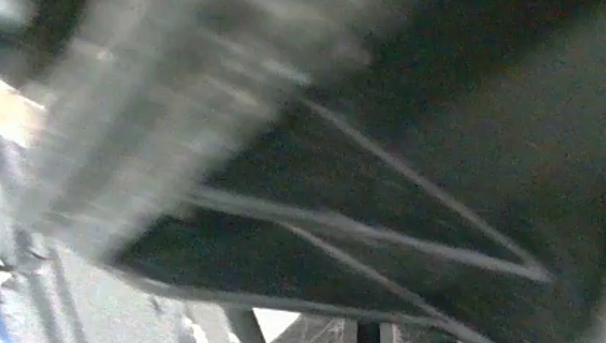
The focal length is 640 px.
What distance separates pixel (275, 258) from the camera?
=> 8.2 centimeters
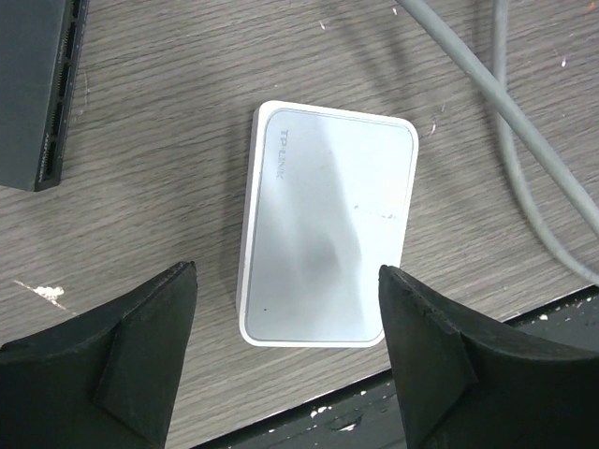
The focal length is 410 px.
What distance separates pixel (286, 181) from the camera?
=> 16.3 centimeters
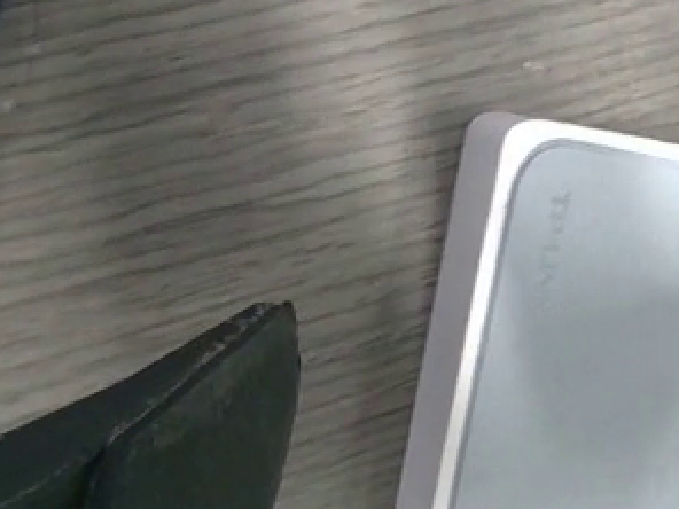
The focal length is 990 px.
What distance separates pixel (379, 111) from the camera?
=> 16.5 centimeters
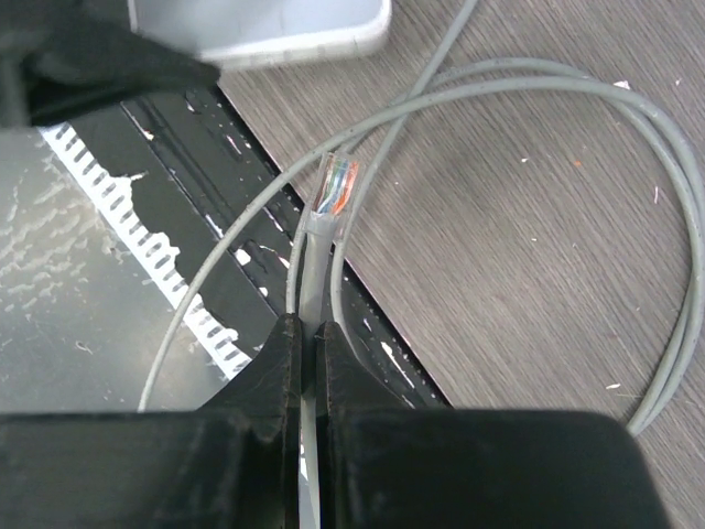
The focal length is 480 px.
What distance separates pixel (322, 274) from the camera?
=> 13.1 centimeters
